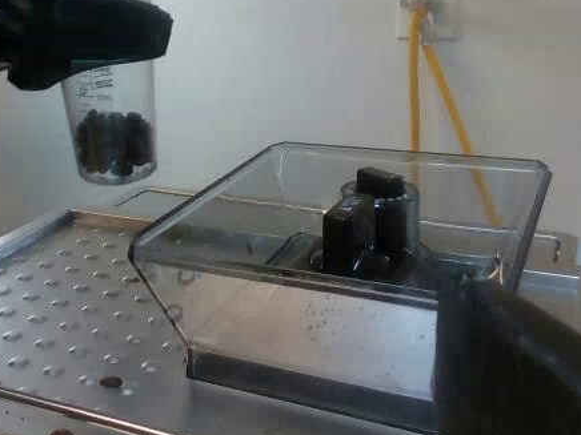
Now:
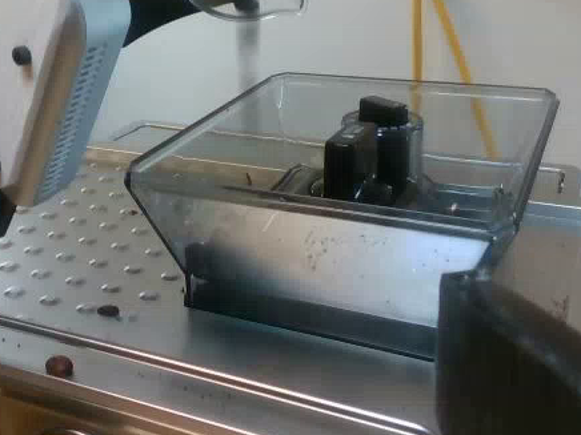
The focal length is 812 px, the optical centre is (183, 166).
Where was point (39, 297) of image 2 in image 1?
[42, 368]
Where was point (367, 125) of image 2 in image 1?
[364, 197]
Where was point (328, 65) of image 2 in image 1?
[328, 126]
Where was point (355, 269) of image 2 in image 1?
[354, 342]
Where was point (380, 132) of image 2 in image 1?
[377, 203]
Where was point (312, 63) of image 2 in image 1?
[312, 123]
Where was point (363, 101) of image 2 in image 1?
[360, 173]
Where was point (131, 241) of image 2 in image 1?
[133, 309]
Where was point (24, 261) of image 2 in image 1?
[28, 330]
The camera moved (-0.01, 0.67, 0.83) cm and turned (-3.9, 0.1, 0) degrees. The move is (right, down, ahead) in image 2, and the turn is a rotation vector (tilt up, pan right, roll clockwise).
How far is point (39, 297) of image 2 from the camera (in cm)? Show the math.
In image 1: (42, 368)
Lens distortion: small
With the camera's turn undone = (42, 368) rotated by (3.9, -0.1, 0) degrees = (43, 310)
Shift in y = 310 - 297 = 13 px
Pixels from centre = 310 - 166 = 144 px
Depth = (focal length × move down - pixels from centre × move ahead) / shift = (812 × 0.67 - 144 × 0.83) / 13 = (544.04 - 119.52) / 13 = 424.52 / 13 = 32.7 cm
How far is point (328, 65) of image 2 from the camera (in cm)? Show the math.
In image 1: (328, 126)
Lens distortion: small
With the camera's turn undone = (328, 126) rotated by (3.9, -0.1, 0) degrees = (327, 70)
Shift in y = 70 - 65 = 5 px, too small to triangulate
Estimated depth ≈ 118.6 cm
